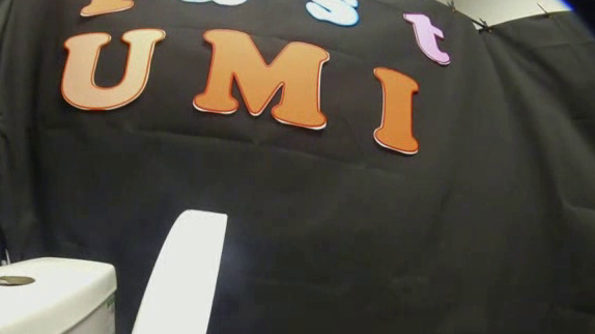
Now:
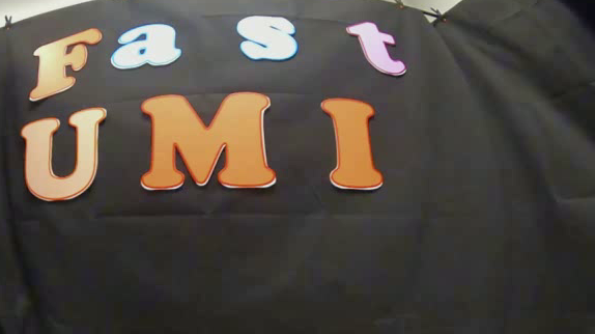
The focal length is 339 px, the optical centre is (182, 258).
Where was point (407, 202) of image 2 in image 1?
[436, 173]
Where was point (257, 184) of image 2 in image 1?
[308, 125]
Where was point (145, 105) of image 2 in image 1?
[208, 34]
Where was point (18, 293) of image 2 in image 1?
[25, 207]
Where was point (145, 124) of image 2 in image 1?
[205, 52]
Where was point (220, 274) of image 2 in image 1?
[256, 206]
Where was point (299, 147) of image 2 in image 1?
[349, 102]
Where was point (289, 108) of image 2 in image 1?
[345, 66]
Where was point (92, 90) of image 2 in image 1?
[150, 15]
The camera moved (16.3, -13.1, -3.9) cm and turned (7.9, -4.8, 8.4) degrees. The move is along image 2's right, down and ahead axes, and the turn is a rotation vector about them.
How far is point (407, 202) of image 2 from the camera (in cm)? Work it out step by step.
In image 1: (436, 173)
Lens distortion: too large to triangulate
Estimated depth ≈ 86.6 cm
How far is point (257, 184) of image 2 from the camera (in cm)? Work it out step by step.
In image 1: (308, 125)
Lens distortion: too large to triangulate
Estimated depth ≈ 96.0 cm
